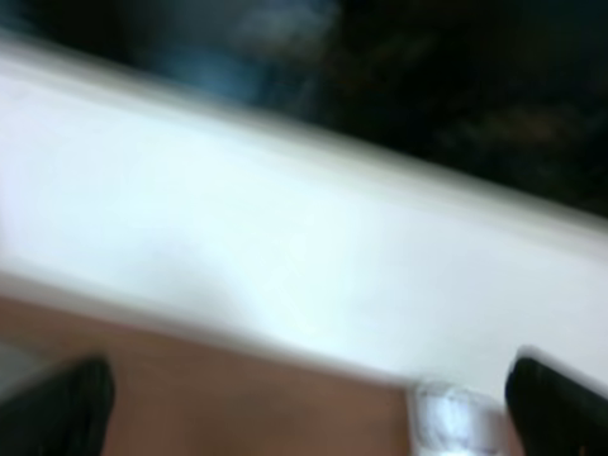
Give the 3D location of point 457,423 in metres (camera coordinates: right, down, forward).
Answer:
(0.232, 0.296, 0.614)

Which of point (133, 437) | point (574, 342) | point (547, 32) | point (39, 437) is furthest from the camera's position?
point (574, 342)

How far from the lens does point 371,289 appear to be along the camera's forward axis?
615mm

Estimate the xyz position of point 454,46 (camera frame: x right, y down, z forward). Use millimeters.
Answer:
(186, -225, 505)

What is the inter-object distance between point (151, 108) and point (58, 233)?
0.912 feet

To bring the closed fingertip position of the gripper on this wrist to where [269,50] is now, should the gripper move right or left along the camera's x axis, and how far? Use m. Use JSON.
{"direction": "left", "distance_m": 0.045}

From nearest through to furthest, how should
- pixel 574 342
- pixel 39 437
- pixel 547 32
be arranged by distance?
pixel 39 437 → pixel 547 32 → pixel 574 342

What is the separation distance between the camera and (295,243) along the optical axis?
59.4 cm

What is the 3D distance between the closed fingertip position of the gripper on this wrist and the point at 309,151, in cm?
45.6

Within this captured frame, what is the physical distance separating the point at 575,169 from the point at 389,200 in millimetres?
260

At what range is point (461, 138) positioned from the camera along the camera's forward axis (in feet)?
1.813

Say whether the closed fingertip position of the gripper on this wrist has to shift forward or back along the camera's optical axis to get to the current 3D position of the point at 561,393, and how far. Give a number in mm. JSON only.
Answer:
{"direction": "back", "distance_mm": 23}

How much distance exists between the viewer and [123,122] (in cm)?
54.0

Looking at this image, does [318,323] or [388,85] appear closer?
[388,85]

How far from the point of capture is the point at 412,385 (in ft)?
2.310

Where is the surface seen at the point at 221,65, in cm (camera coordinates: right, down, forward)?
(-11.0, -21.6, 54.6)

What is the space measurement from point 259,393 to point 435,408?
278 millimetres

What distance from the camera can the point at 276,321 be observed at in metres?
0.670

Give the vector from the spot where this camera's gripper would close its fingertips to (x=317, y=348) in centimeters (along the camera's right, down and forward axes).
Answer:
(2.2, 16.9, 59.4)

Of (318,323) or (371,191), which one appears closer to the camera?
(371,191)

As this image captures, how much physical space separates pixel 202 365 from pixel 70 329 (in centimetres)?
22.1

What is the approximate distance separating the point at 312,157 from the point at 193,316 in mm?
349

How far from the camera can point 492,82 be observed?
0.518 m

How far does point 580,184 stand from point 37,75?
0.737m

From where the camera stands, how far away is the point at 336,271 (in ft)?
1.994

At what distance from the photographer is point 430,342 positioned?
25.56 inches

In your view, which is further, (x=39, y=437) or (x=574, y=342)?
(x=574, y=342)
